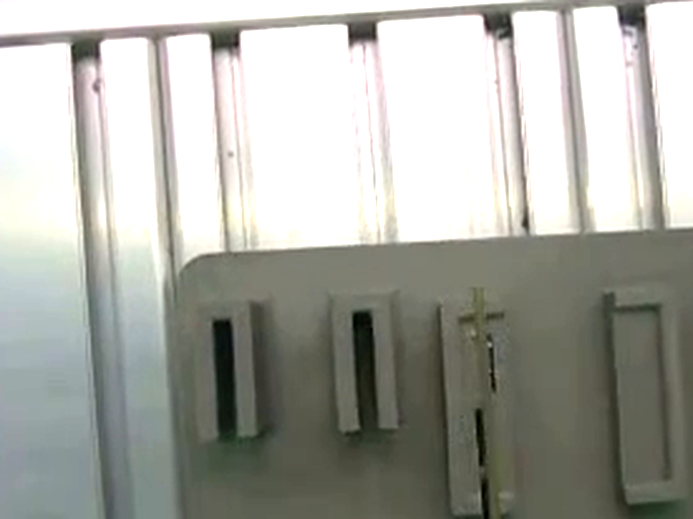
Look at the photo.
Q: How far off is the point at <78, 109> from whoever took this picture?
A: 30.1 centimetres
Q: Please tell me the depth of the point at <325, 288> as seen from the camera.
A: 28.0 centimetres
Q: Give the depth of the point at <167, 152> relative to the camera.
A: 29.7 centimetres
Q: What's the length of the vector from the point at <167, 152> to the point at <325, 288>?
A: 6.2 centimetres
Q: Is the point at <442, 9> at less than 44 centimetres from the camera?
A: yes
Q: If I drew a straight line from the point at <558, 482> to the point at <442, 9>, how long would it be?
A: 14.0 centimetres
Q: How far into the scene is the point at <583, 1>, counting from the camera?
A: 29.2 centimetres
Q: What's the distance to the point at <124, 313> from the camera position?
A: 29.2 centimetres
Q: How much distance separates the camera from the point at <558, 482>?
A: 27.3 centimetres
